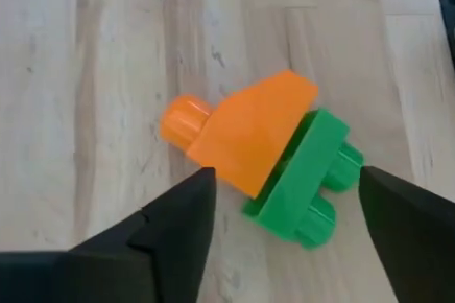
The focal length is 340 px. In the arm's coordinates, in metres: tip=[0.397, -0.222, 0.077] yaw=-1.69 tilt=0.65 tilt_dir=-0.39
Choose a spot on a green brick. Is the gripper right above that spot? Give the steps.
Green brick: pixel (306, 178)
Spot straight below the gripper: (257, 187)
Error right in the picture ≈ 0.023 m
Error up in the picture ≈ 0.005 m
Picture right, in the arm's axes = (cos(yaw), sin(yaw)) = (cos(-1.69), sin(-1.69)) = (-0.119, -0.993)
Picture up, in the arm's axes = (-sin(yaw), cos(yaw)) = (0.993, -0.119)
Move = error right × picture right + error up × picture up = 0.023 × (-0.119, -0.993) + 0.005 × (0.993, -0.119) = (0.002, -0.023) m
Goal = tip + move = (0.397, -0.222) + (0.002, -0.023) = (0.399, -0.245) m
Length of the move = √(0.002² + (-0.023)²) = 0.023 m
Lined up (within 0.02 m)? 0.023 ≥ 0.02, so no
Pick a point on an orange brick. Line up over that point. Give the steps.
Orange brick: pixel (243, 132)
Spot straight below the gripper: (257, 187)
Error right in the picture ≈ -0.007 m
Error up in the picture ≈ 0.025 m
Picture right, in the arm's axes = (cos(yaw), sin(yaw)) = (cos(-1.69), sin(-1.69)) = (-0.119, -0.993)
Picture up, in the arm's axes = (-sin(yaw), cos(yaw)) = (0.993, -0.119)
Move = error right × picture right + error up × picture up = -0.007 × (-0.119, -0.993) + 0.025 × (0.993, -0.119) = (0.026, 0.004) m
Goal = tip + move = (0.397, -0.222) + (0.026, 0.004) = (0.423, -0.218) m
Length of the move = √(0.026² + 0.004²) = 0.026 m
Lined up before the move (within 0.02 m)? 0.026 ≥ 0.02, so no
